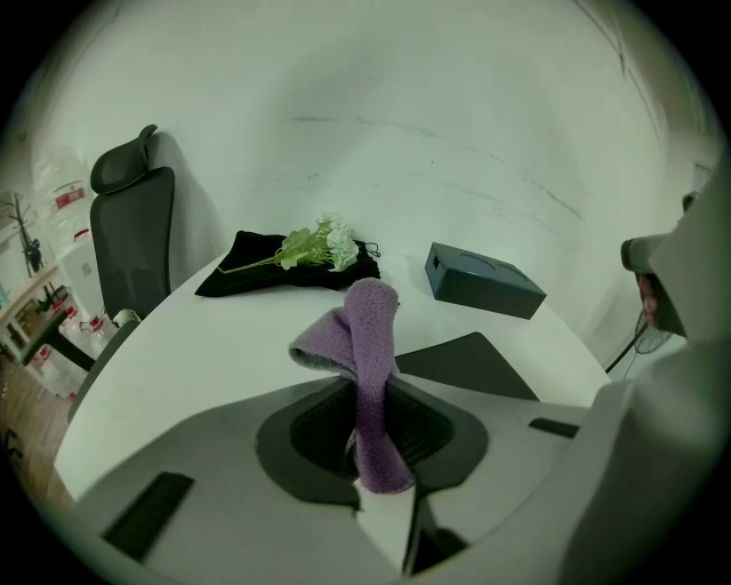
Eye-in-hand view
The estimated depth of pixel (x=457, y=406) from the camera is 6 centimetres.
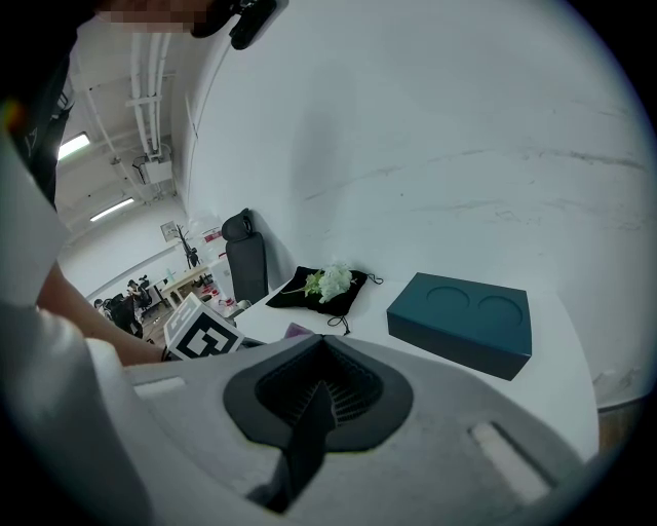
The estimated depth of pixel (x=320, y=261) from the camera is 65 centimetres.
